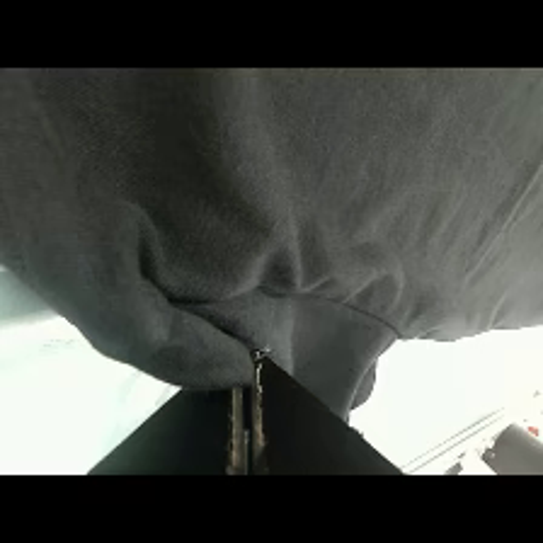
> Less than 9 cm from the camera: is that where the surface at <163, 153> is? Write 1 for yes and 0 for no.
0
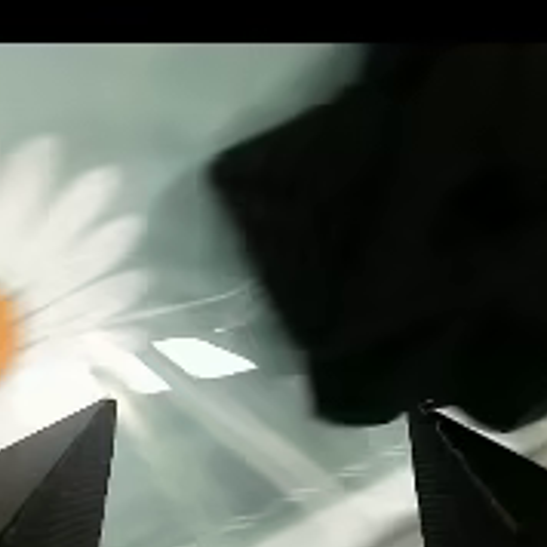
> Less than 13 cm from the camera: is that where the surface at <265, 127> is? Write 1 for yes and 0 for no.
0
